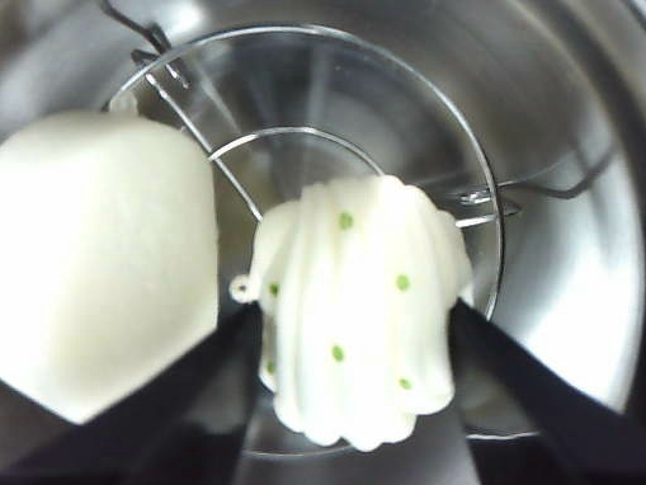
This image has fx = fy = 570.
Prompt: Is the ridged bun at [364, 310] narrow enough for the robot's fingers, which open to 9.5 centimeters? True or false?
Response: true

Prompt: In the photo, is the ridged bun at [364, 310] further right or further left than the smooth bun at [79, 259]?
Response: right

